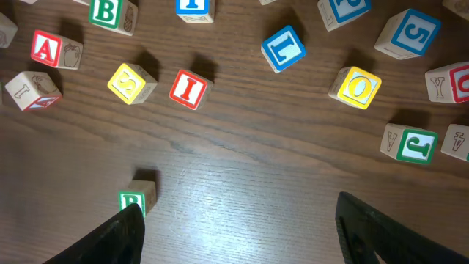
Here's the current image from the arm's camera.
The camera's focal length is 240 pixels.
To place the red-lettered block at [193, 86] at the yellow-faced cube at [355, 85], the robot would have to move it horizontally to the right in the image.
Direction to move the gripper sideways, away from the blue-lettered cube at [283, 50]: left.
